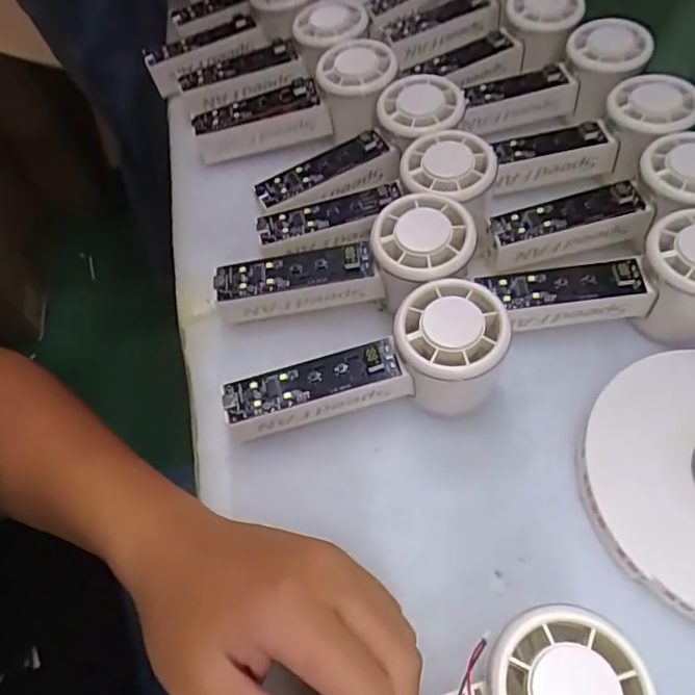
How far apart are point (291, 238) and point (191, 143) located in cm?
13.9

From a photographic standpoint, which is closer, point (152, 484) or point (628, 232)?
point (152, 484)

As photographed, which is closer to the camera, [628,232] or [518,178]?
[628,232]

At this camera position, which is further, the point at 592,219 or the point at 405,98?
the point at 405,98

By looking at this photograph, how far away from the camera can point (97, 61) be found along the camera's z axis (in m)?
0.62

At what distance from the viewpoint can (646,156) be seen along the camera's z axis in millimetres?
364

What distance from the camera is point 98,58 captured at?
0.62 metres

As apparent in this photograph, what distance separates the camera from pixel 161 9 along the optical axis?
0.58 meters

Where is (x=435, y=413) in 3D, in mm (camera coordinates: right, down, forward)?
(49, 37, 325)

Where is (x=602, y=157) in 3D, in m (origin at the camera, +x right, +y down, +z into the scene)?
(0.175, -0.130, 0.397)

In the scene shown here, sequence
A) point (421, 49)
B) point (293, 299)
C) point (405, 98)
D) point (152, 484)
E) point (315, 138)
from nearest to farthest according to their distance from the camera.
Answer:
point (152, 484)
point (293, 299)
point (405, 98)
point (315, 138)
point (421, 49)

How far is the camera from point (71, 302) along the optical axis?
1.34 meters

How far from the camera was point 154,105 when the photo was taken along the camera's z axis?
620mm

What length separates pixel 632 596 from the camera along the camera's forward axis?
270 mm

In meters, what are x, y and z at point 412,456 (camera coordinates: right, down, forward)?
(0.035, 0.058, 0.311)

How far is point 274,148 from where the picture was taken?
0.43 meters

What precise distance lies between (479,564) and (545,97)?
0.33m

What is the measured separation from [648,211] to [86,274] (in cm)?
129.4

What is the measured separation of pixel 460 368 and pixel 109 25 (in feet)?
1.86

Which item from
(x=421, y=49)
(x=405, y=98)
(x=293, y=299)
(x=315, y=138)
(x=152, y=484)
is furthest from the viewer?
(x=421, y=49)

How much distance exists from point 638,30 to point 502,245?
0.21 meters

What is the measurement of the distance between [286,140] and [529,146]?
17.3 centimetres

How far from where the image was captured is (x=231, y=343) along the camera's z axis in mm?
361
